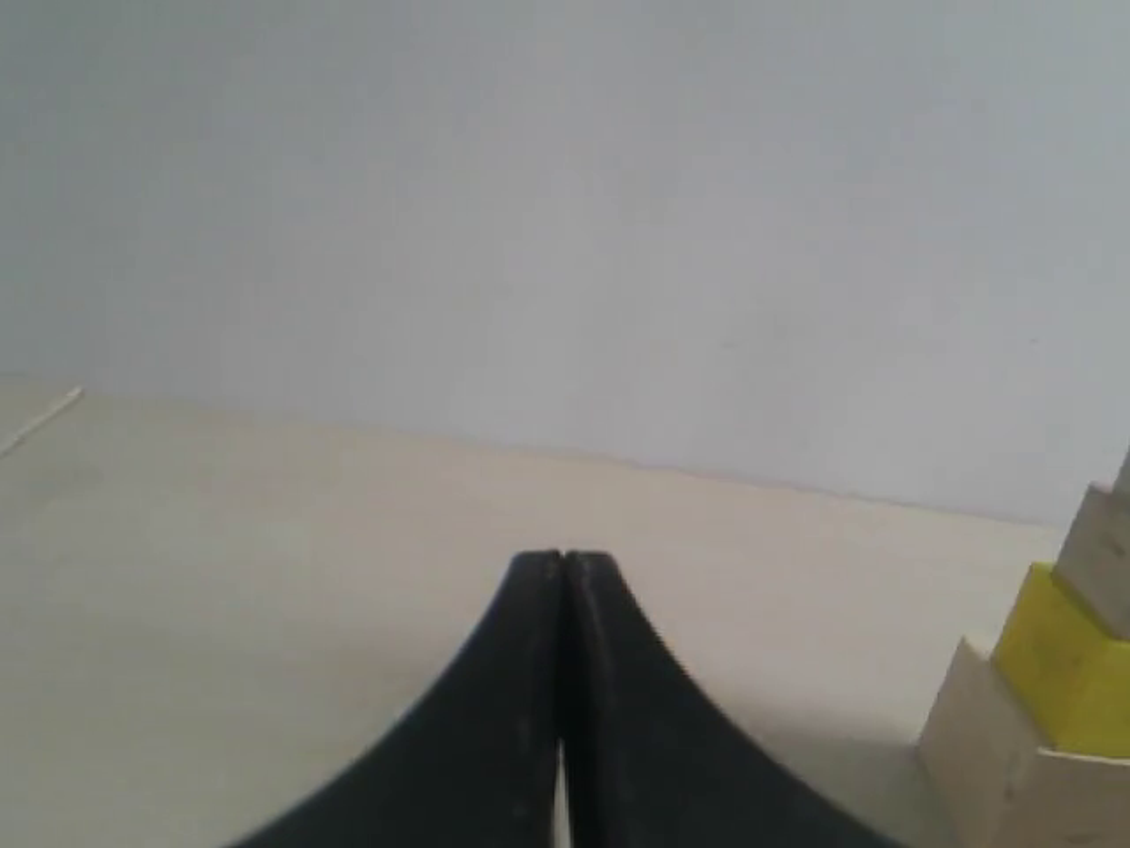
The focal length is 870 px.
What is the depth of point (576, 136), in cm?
64.0
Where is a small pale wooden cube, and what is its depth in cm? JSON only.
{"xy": [1092, 564], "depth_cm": 37.6}
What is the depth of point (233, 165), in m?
0.656
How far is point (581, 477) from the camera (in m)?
0.714
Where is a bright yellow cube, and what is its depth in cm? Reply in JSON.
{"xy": [1065, 666], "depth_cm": 37.8}
